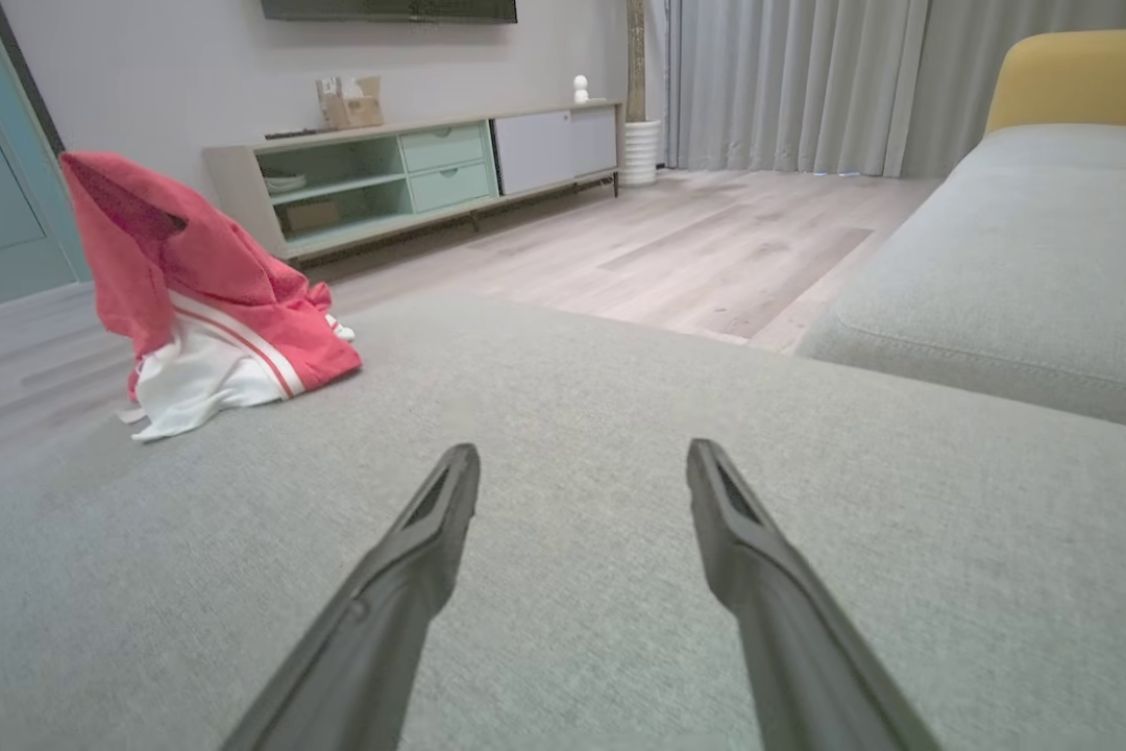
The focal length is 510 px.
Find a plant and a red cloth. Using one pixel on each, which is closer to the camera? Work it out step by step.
Plant: at (638, 27), depth ≈ 293.9 cm
Red cloth: at (165, 246), depth ≈ 35.3 cm
Compare the depths: 35.3 < 293.9
Answer: red cloth
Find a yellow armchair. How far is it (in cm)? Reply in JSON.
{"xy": [1092, 90], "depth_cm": 178.5}
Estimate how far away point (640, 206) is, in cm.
278.3
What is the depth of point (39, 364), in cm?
154.8
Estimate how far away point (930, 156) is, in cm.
288.8
